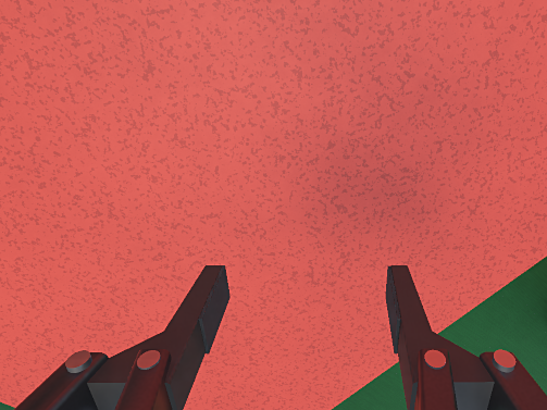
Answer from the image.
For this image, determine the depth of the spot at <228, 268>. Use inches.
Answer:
10.6
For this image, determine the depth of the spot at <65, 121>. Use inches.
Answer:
9.0
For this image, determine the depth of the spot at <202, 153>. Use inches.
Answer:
9.0
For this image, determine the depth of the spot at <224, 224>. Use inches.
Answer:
9.9
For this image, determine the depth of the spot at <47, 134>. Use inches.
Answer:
9.2
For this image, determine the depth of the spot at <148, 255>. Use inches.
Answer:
10.6
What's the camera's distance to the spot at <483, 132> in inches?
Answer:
7.9
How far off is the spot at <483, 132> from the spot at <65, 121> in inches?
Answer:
9.2
